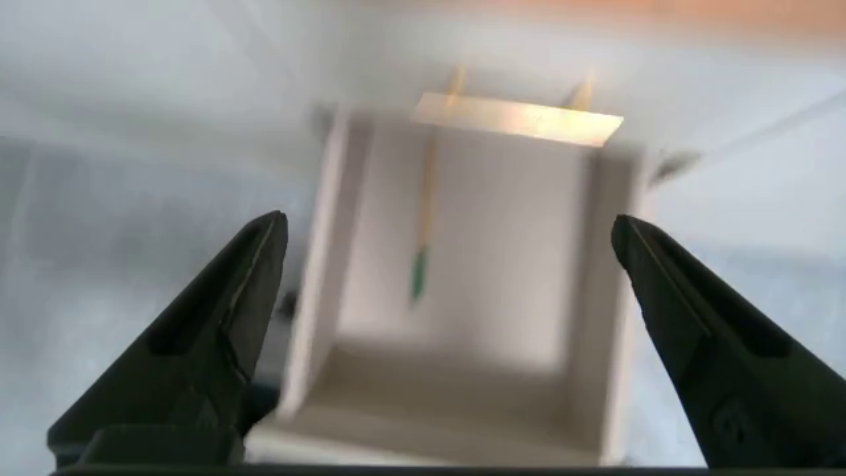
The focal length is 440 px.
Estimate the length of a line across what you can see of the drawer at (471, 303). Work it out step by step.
Real size ≈ 33.5 cm
Edges: (303, 287), (631, 319)
Size in pixels = √((631 - 303)² + (319 - 287)²) = 330 px
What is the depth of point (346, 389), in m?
0.561
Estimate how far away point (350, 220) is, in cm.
54.4
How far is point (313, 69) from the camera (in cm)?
34.6
